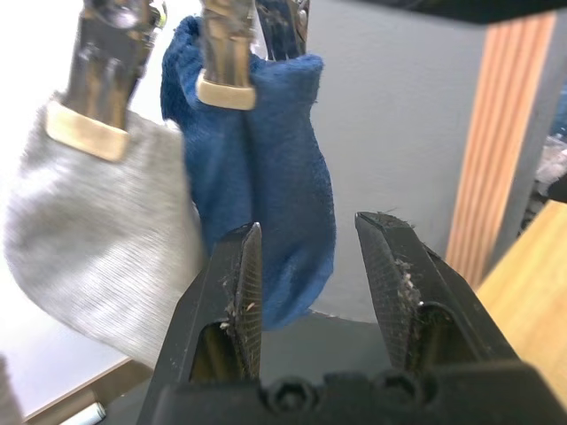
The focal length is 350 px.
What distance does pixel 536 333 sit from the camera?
9.97 inches

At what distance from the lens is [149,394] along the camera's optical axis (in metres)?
0.06

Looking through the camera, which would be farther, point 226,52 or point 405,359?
point 226,52

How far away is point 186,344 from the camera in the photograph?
0.06 m

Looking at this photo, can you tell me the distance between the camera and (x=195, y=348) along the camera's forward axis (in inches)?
2.44

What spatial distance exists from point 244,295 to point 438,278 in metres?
0.04

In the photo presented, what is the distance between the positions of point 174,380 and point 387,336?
4.7 cm

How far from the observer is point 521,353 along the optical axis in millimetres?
242

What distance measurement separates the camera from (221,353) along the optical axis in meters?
0.07

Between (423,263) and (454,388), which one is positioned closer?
(454,388)

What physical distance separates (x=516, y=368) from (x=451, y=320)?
1.2 centimetres

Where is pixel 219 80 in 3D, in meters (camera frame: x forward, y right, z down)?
(0.105, -0.020, -0.039)

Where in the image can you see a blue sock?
(274, 212)

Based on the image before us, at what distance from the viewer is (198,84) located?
105mm

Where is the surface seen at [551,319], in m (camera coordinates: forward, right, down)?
(0.261, 0.201, 0.083)

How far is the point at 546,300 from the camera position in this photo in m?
0.27
